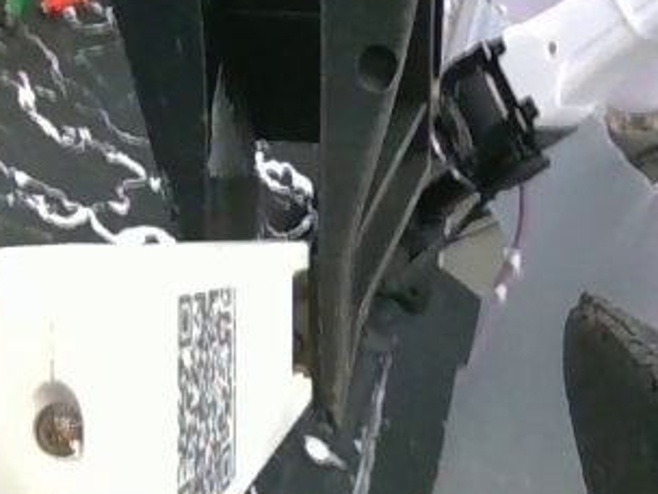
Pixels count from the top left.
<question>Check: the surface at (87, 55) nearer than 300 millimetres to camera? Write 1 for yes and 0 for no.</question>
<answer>0</answer>
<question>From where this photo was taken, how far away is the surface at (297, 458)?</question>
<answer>546 millimetres or so.</answer>
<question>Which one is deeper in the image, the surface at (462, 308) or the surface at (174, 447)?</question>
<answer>Probably the surface at (462, 308).</answer>
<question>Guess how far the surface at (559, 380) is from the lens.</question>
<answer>That's 711 millimetres.</answer>
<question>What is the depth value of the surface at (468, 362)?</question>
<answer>Somewhere near 663 millimetres.</answer>
